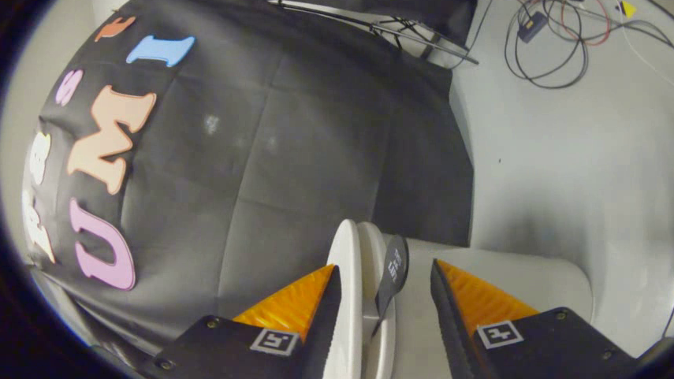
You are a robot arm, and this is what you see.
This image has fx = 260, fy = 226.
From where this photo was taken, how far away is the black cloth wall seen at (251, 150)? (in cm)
approximately 65.7 cm
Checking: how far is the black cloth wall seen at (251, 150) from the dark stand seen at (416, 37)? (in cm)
approximately 84.6 cm
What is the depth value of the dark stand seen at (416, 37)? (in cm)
approximately 86.6 cm
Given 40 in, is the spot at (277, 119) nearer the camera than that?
yes
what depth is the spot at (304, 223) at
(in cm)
approximately 65.1 cm
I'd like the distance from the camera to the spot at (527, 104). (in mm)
approximately 489 mm
